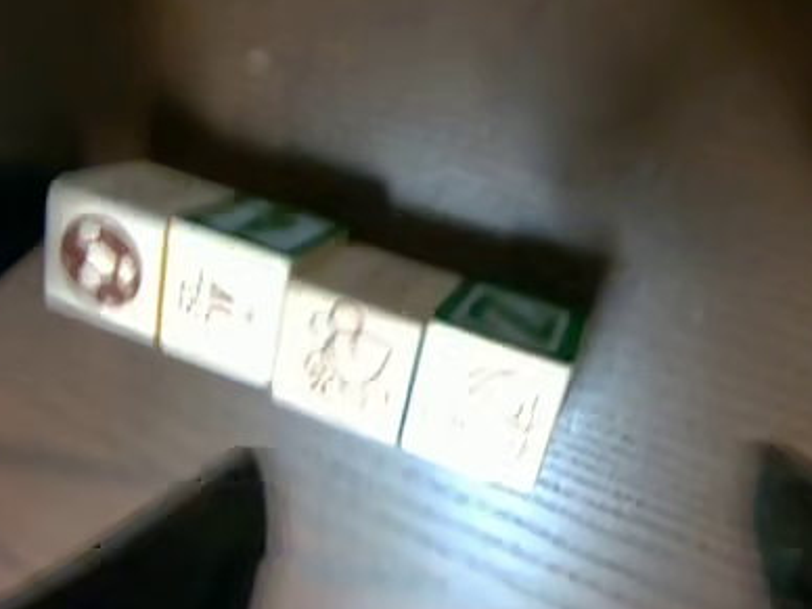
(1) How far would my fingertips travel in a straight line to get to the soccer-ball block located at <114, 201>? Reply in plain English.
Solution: Distance from the claw tips to the soccer-ball block located at <114, 201> is estimated at 10.5 cm.
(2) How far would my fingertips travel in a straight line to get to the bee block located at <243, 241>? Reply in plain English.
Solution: Distance from the claw tips to the bee block located at <243, 241> is estimated at 7.8 cm.
